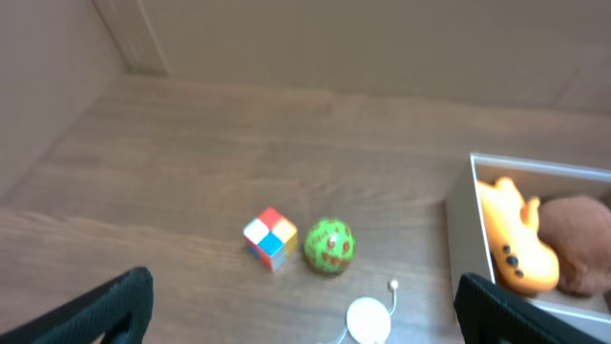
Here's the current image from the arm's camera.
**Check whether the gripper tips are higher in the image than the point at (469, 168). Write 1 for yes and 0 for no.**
0

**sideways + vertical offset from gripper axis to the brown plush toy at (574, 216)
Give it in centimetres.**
32.3 cm right / 13.8 cm down

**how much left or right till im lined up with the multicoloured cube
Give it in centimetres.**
4.6 cm left

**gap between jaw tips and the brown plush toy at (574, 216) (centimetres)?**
42.6 cm

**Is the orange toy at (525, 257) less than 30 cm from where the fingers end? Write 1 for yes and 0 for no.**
0

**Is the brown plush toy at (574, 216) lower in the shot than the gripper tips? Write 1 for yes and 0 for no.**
0

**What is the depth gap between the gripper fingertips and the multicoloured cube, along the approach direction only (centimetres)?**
25.2 cm

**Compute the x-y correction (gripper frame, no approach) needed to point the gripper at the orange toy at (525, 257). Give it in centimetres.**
25.7 cm right / 17.6 cm down

